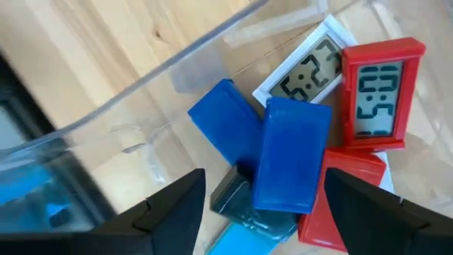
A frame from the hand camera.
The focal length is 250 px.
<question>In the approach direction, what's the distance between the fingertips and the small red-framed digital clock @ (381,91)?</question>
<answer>1.5 inches</answer>
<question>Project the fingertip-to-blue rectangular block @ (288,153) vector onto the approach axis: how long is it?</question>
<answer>1.2 inches</answer>
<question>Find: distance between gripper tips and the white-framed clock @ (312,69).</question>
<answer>3.0 inches</answer>
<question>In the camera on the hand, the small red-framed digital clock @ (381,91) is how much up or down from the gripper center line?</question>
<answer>1.2 inches up</answer>
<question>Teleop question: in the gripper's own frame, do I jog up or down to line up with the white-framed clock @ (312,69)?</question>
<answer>up</answer>
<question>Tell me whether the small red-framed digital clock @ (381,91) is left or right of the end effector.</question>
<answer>right</answer>
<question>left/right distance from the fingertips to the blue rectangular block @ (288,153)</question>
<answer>0.5 inches to the right</answer>
